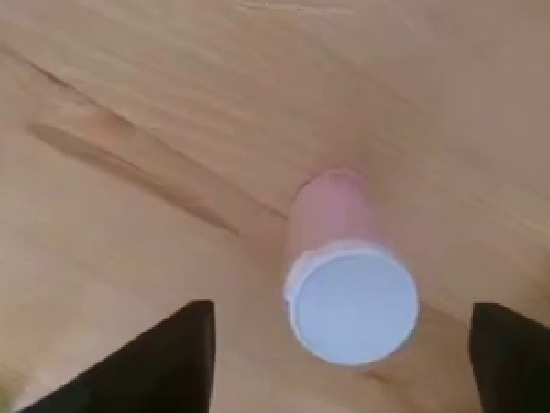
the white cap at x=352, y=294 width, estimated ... 26mm
